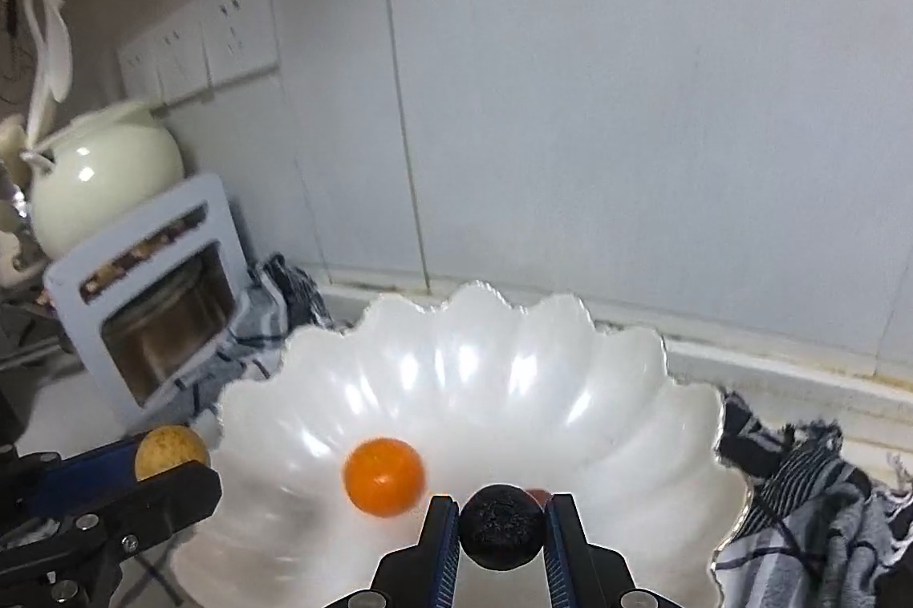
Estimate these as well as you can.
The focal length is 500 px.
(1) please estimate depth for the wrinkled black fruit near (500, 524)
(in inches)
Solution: 4.4 in
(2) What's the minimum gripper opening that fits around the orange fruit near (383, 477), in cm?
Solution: 4.5 cm
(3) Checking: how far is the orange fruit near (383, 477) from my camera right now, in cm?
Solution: 25.2 cm
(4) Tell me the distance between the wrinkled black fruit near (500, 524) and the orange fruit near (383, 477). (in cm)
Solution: 15.4 cm
